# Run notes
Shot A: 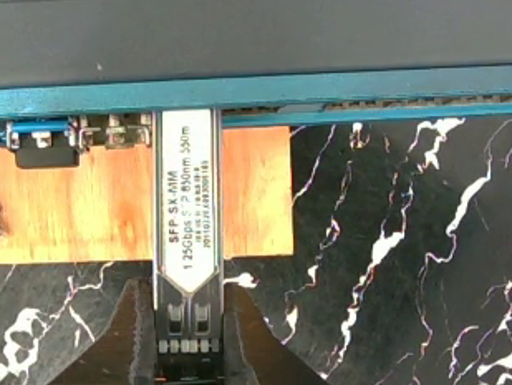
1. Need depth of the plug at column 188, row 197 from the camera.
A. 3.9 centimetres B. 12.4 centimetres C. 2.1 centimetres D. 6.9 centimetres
B.
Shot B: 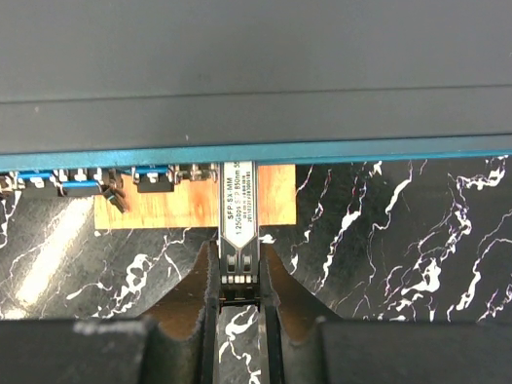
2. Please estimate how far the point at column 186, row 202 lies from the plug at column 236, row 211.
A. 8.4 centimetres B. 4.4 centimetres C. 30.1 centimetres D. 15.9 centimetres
C.
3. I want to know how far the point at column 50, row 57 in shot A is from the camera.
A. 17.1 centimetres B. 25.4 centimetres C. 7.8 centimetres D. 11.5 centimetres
D.
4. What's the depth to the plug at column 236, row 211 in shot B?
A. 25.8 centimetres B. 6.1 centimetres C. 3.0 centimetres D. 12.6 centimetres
D.
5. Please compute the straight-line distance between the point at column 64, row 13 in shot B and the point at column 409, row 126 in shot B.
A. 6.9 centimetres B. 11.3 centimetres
B.
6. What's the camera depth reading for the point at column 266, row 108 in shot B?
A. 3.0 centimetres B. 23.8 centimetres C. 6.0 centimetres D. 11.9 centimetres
D.
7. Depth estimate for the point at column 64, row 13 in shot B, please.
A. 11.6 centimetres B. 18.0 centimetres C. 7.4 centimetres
A.
